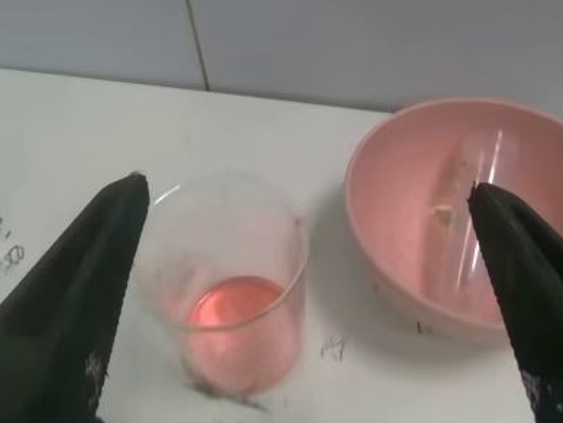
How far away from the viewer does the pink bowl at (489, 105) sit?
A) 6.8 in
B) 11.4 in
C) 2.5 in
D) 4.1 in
B
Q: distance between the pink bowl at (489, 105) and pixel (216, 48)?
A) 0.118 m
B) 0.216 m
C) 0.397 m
B
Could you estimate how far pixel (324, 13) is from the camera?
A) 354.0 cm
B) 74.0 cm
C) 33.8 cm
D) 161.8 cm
C
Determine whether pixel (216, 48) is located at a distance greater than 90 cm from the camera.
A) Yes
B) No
B
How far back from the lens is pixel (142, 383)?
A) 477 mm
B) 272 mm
B
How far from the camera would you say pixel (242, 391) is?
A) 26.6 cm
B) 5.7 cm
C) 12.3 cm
A
